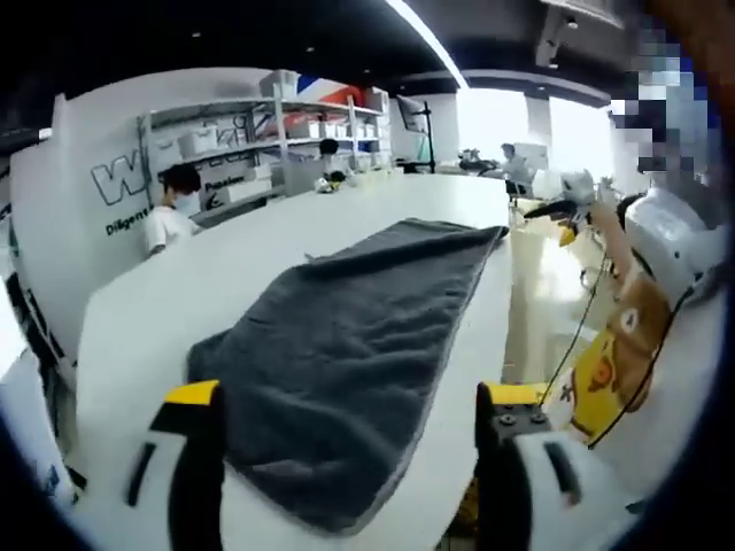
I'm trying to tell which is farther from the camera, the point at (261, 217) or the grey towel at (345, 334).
I'd go with the point at (261, 217).
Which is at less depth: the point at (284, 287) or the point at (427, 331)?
It looks like the point at (427, 331) is nearer.
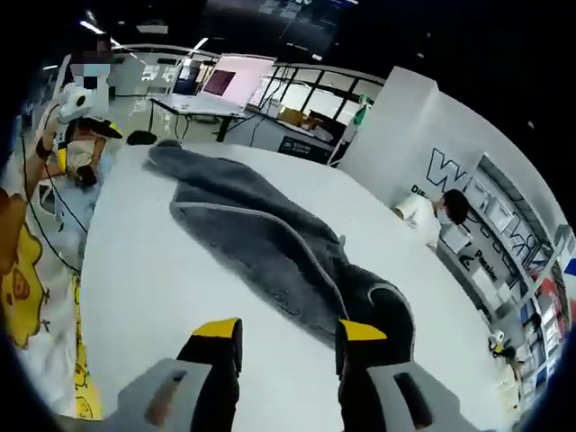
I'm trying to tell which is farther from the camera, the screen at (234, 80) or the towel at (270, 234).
I'd go with the screen.
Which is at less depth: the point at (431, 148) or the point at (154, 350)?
It looks like the point at (154, 350) is nearer.
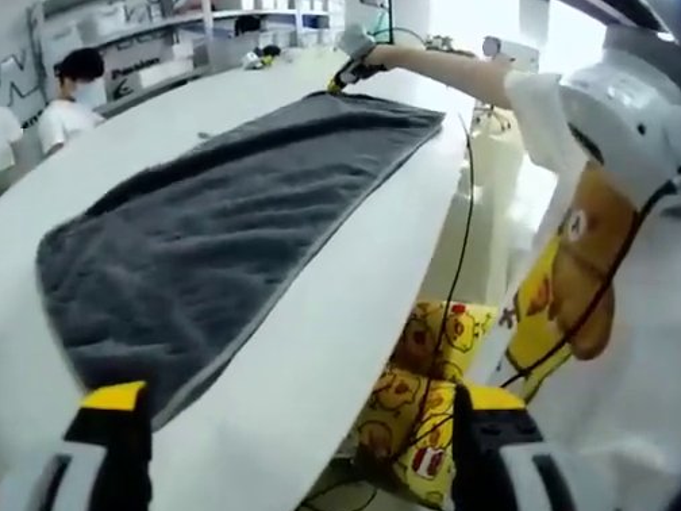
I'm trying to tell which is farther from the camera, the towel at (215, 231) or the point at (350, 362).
I'd go with the towel at (215, 231).
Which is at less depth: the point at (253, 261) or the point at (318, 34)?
It looks like the point at (253, 261) is nearer.
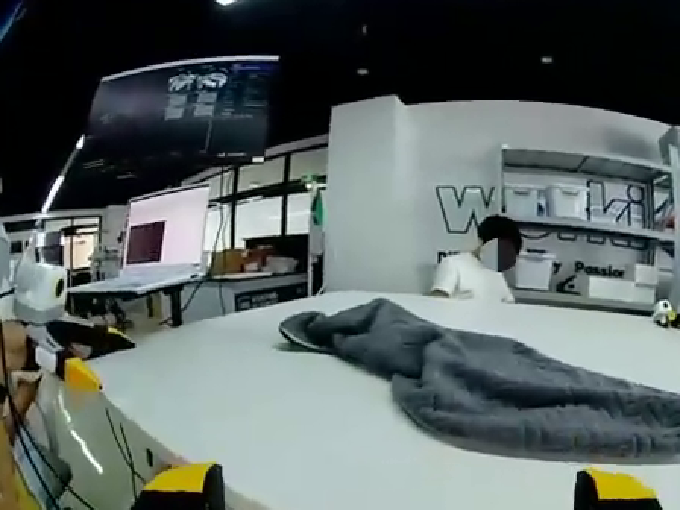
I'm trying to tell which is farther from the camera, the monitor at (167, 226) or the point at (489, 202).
I'd go with the point at (489, 202).
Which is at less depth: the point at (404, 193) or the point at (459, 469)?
It looks like the point at (459, 469) is nearer.
